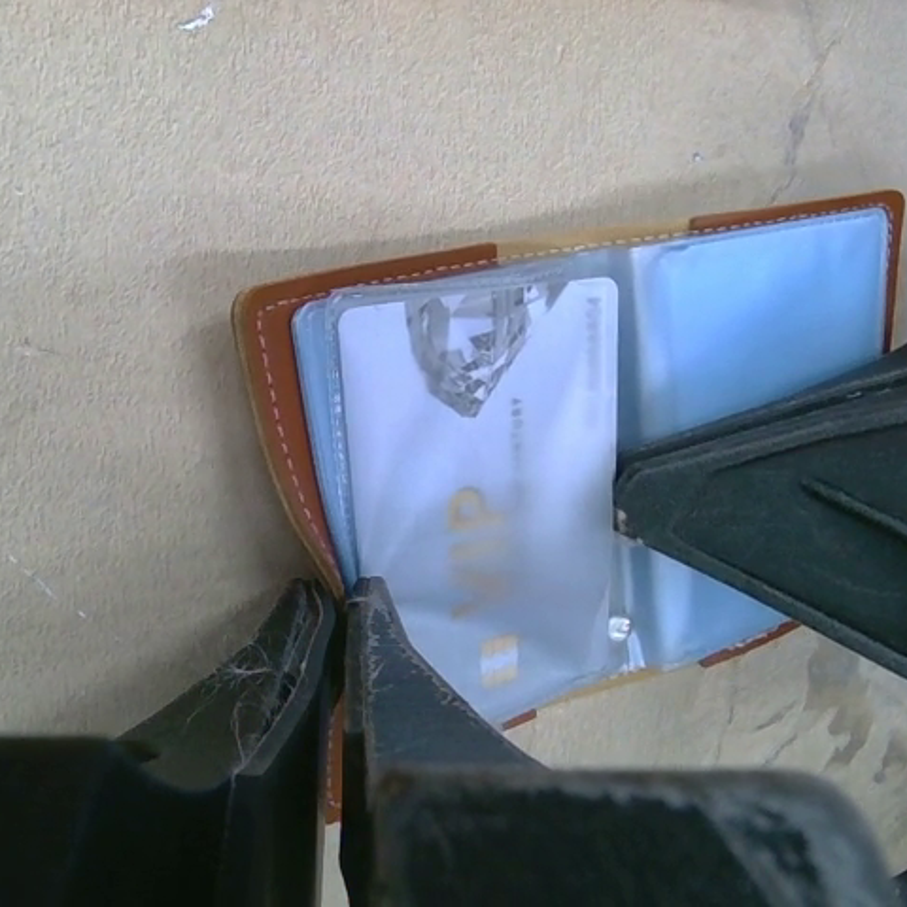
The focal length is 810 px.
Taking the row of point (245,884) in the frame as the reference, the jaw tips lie above it.
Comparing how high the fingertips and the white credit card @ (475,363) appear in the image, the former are lower.
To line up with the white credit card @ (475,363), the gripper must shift right.
